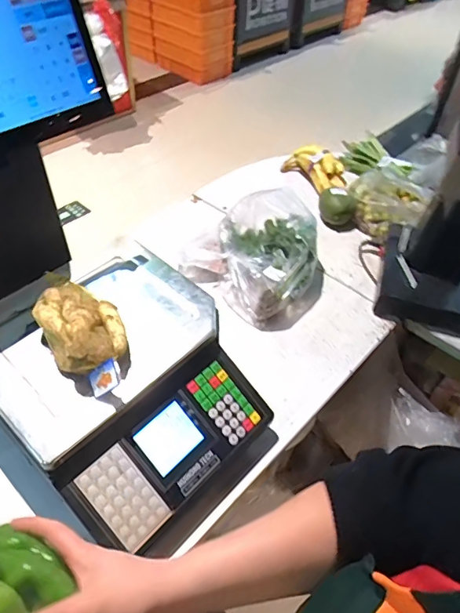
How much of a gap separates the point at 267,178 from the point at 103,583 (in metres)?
1.126

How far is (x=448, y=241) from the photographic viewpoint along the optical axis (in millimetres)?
1004

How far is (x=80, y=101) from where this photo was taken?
627 millimetres

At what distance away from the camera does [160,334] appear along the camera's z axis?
0.715 m

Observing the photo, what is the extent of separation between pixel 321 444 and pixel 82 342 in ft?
3.005

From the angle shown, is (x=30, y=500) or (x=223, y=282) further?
(x=223, y=282)

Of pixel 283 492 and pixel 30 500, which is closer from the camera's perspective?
pixel 30 500

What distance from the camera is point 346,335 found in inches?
35.57

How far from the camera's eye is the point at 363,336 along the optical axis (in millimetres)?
907

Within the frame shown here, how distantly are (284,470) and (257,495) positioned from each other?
0.107 metres

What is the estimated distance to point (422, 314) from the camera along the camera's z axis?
0.893 m

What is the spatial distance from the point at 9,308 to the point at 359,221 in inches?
32.53

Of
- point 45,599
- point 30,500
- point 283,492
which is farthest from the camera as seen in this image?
point 283,492

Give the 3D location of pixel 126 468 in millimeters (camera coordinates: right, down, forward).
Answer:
(-143, 224, 616)

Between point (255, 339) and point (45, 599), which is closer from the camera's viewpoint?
point (45, 599)

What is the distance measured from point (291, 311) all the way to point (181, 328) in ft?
0.981

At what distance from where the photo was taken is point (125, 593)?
345mm

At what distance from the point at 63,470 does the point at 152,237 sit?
2.305 feet

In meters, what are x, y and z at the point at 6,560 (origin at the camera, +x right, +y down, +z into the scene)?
(-0.175, 0.199, 0.349)

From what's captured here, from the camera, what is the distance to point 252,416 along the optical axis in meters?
0.710

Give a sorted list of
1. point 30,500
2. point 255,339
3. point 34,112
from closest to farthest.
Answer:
point 34,112 → point 30,500 → point 255,339

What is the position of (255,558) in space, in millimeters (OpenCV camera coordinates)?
(21, 209, 370)

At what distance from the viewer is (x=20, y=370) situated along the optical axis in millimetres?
639
